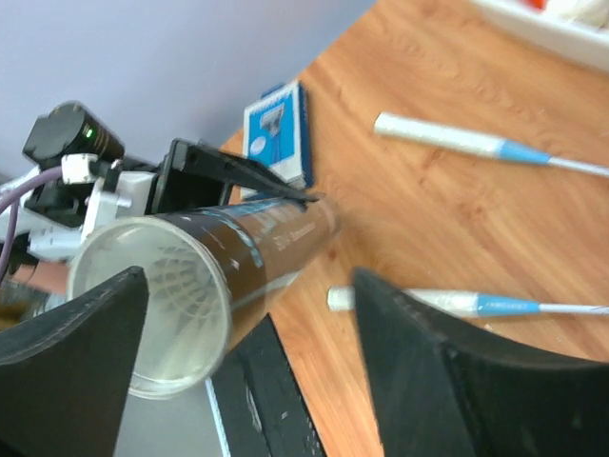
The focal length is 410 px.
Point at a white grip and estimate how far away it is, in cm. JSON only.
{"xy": [476, 143], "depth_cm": 44.7}
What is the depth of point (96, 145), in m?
0.331
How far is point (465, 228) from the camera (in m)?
0.439
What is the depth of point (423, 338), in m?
0.086
